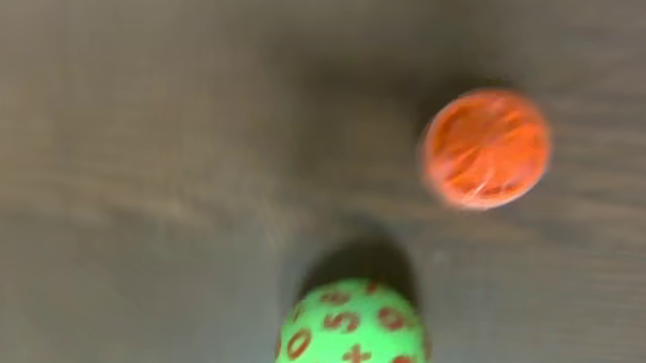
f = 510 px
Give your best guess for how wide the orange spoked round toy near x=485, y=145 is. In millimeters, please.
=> I'd put it at 57 mm.
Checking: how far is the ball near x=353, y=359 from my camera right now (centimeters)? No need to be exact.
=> Somewhere near 19 cm.
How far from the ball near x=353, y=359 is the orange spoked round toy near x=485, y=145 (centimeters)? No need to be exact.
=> My estimate is 11 cm.
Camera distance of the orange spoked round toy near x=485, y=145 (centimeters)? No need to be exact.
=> Depth: 23 cm.
